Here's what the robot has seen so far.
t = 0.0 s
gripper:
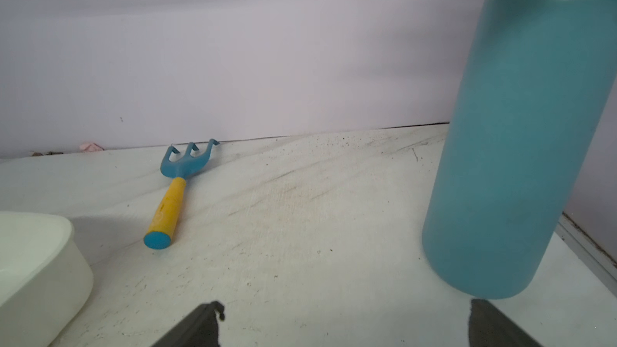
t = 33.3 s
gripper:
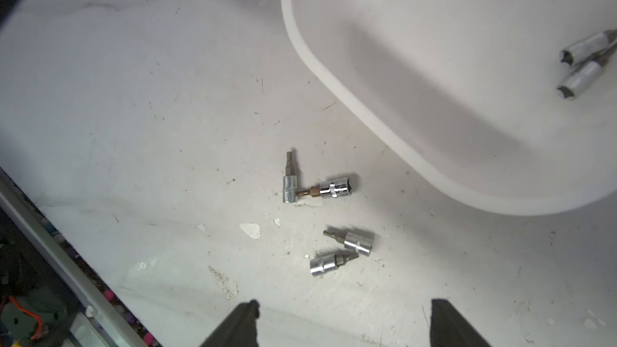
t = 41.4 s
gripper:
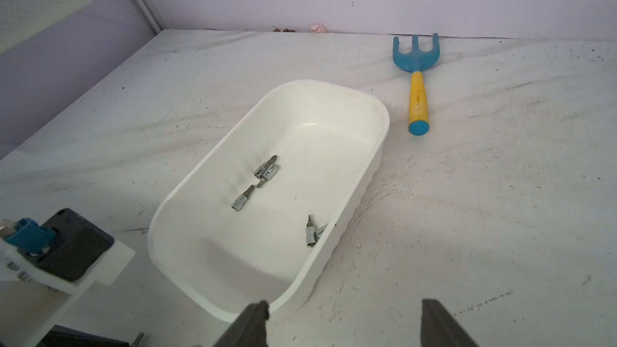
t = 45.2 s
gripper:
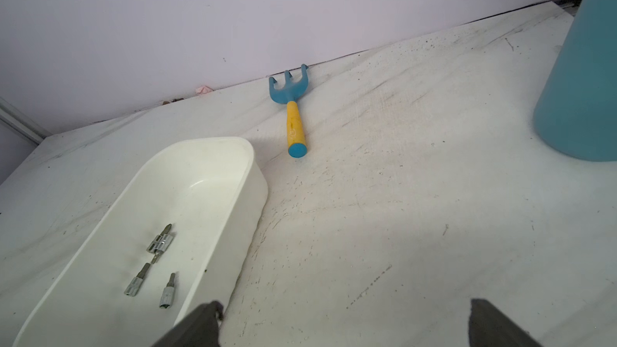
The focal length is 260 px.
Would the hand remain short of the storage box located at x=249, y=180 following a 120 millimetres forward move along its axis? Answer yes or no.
yes
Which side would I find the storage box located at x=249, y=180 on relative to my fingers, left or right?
left
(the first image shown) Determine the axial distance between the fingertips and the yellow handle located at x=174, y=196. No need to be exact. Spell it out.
two hundred ten millimetres
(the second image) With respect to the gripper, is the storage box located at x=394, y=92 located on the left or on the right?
right
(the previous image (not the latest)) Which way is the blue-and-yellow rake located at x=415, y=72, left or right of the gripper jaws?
right
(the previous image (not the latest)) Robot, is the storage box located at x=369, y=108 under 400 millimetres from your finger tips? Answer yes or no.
yes
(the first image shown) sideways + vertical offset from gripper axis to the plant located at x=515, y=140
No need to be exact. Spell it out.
right one hundred four millimetres, then up thirty-one millimetres
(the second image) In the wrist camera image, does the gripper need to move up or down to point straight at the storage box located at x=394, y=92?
up
